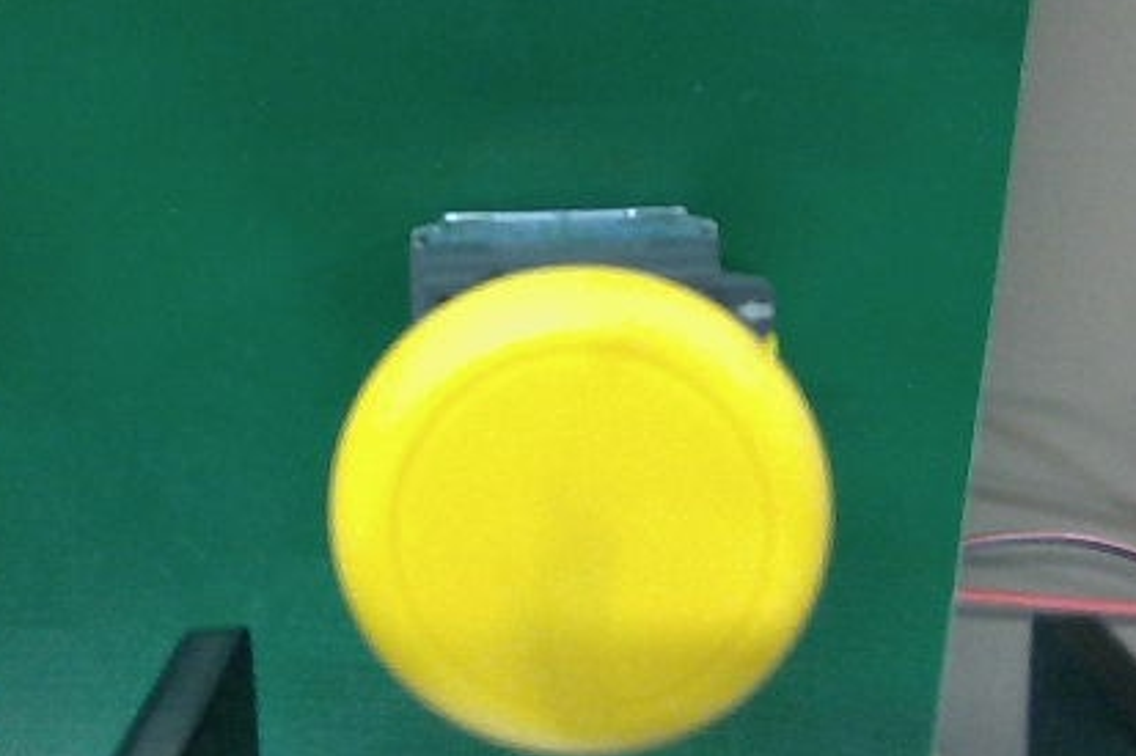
From the image, the width of the yellow button is estimated at 0.052 m.
From where the picture was taken, the yellow button is about 0.127 m away.
